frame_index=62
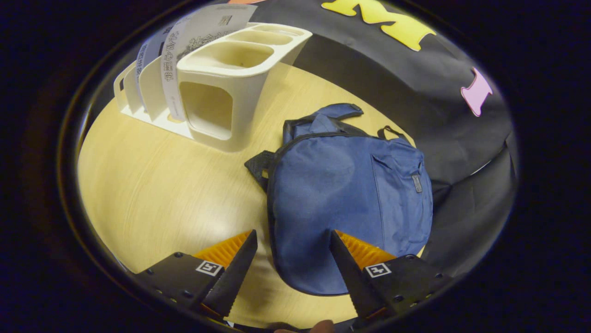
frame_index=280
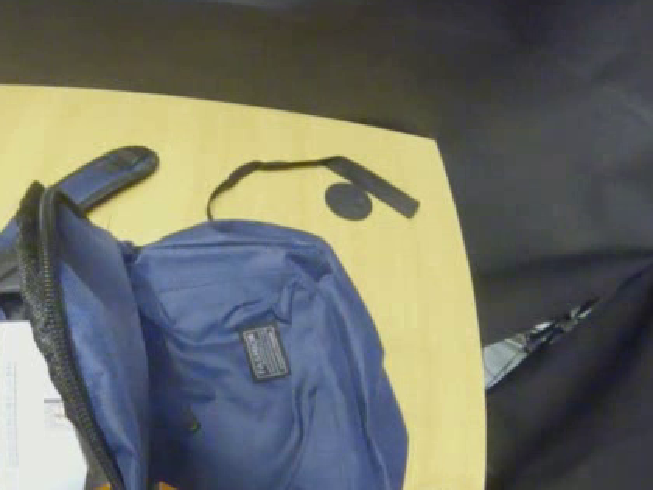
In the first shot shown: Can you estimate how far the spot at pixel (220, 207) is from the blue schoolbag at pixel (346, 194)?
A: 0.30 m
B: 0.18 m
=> B
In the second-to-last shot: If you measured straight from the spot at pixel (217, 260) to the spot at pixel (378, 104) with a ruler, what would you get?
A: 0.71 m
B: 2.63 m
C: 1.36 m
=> A
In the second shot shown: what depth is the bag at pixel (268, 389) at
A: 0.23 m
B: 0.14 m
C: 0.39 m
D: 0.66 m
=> C
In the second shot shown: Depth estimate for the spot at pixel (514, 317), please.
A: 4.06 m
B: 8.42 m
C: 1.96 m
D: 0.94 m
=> D
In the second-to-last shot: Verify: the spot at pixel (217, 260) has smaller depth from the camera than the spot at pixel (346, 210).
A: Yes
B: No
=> A
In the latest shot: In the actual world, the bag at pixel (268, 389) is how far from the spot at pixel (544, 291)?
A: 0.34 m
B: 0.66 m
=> B
